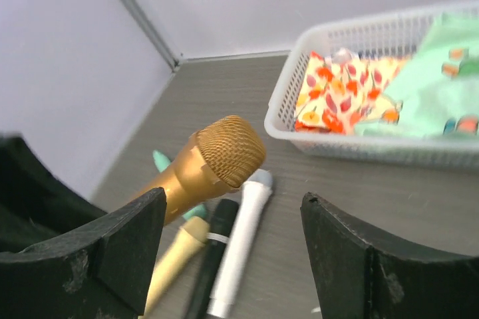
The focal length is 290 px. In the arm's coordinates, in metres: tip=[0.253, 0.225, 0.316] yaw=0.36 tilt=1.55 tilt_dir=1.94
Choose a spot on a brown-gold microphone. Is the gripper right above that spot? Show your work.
Brown-gold microphone: pixel (221, 156)
Going straight down, the gripper lands at: (345, 309)
Gap right in the image ≈ -0.006 m
Gap up in the image ≈ 0.029 m
Image right, in the arm's axes = (cos(yaw), sin(yaw)) = (cos(0.36), sin(0.36)) = (0.936, 0.352)
Image up, in the arm's axes = (-sin(yaw), cos(yaw)) = (-0.352, 0.936)
Move = gap right * image right + gap up * image up = -0.006 * (0.936, 0.352) + 0.029 * (-0.352, 0.936) = (-0.016, 0.025) m
Target = tip + move = (0.253, 0.225) + (-0.016, 0.025) = (0.237, 0.250) m
Distance to move = sqrt((-0.016)^2 + 0.025^2) = 0.030 m
Lined up (within 0.02 m)? 0.030 >= 0.02, so no
